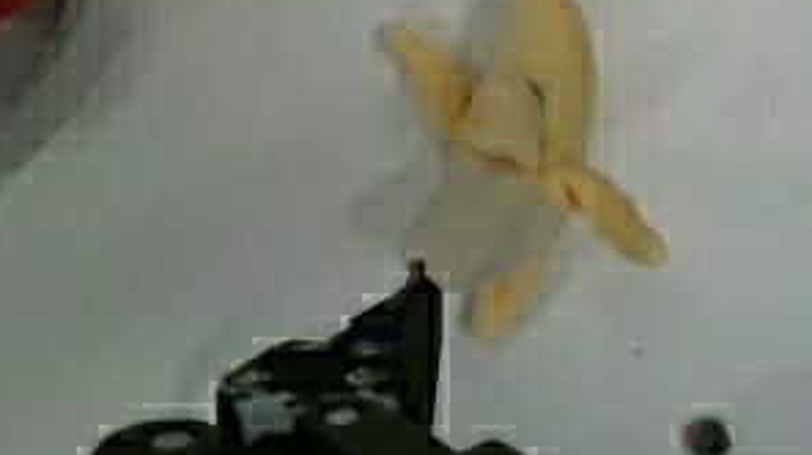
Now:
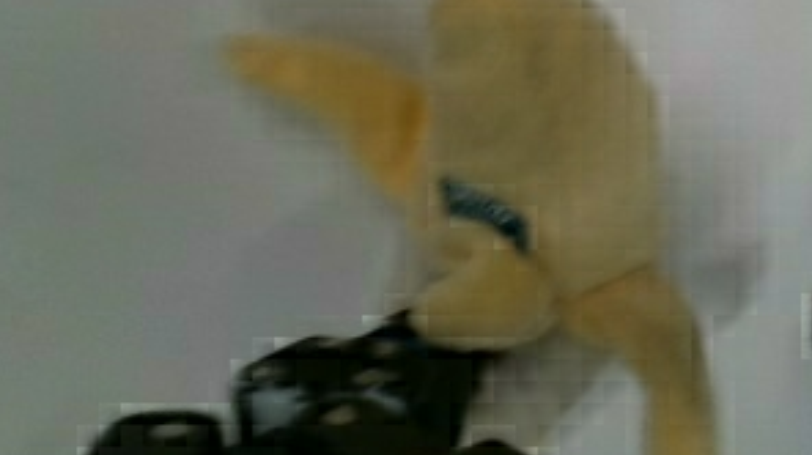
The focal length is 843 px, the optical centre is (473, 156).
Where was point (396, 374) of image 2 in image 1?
on the gripper
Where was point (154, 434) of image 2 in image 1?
on the gripper
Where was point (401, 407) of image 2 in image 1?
on the gripper
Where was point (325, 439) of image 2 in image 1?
on the gripper
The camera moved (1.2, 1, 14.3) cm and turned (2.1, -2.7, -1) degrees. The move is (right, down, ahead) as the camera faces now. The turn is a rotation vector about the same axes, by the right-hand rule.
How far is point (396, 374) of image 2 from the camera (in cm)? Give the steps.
Same point in image 1: it moves with the camera, so can't triangulate
Depth ≈ 12.0 cm
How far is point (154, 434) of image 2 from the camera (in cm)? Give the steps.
Same point in image 1: it moves with the camera, so can't triangulate
Depth ≈ 9.8 cm
